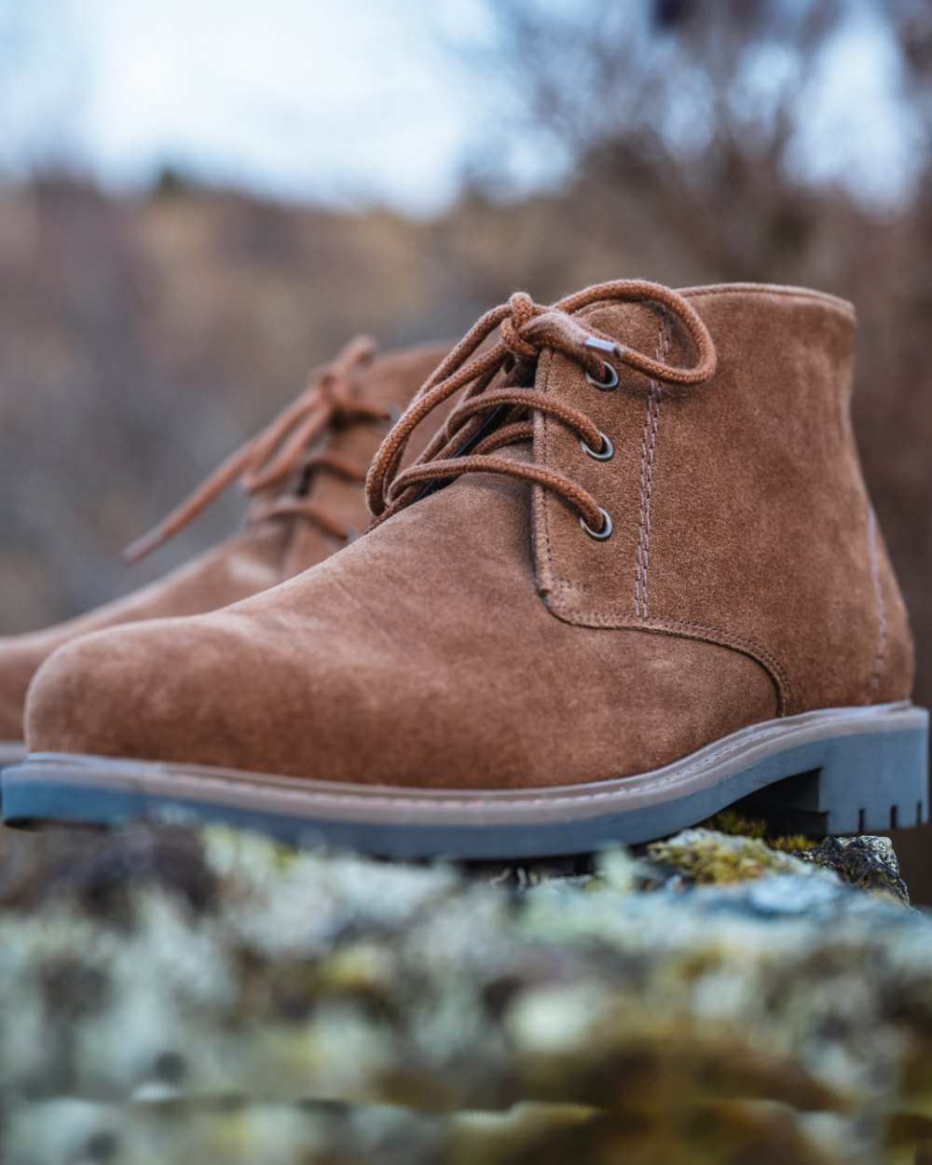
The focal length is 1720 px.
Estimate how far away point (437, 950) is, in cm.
39.2
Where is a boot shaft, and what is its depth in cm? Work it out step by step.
Position in the image: (730, 498)
Edges: (614, 302), (844, 704)
Size in the image = √((844 - 614)² + (704 - 302)²) = 463 px
True size ≈ 14.2 cm
Distance from the camera = focal length × true size / size in the image = 1720 × 14.2 / 463 = 52.8 cm
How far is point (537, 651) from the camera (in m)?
0.466
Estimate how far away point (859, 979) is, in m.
0.387
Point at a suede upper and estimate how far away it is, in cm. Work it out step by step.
Position in the image: (544, 593)
Edges: (34, 746), (858, 474)
Size in the image = √((858 - 34)² + (746 - 474)²) = 868 px
True size ≈ 24.6 cm
Distance from the camera = focal length × true size / size in the image = 1720 × 24.6 / 868 = 48.7 cm
